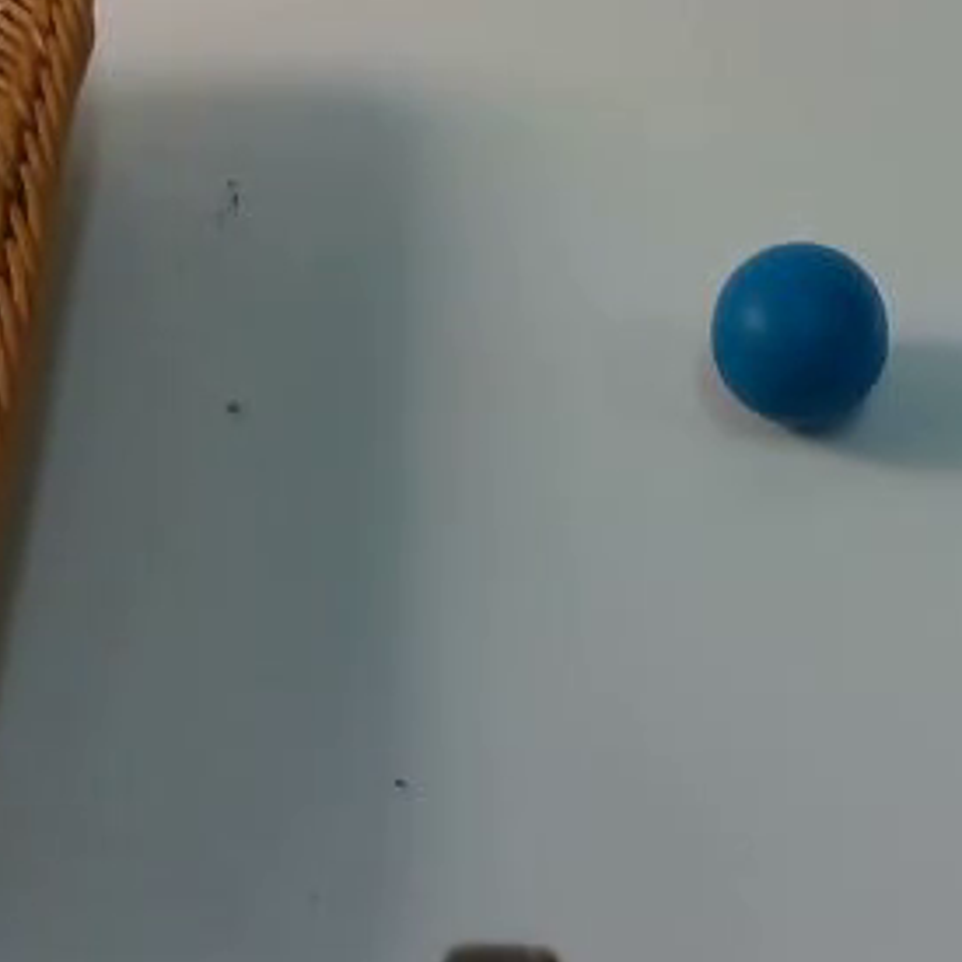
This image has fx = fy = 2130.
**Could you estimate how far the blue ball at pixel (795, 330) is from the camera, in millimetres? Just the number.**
491

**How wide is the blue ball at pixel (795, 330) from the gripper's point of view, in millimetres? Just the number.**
43

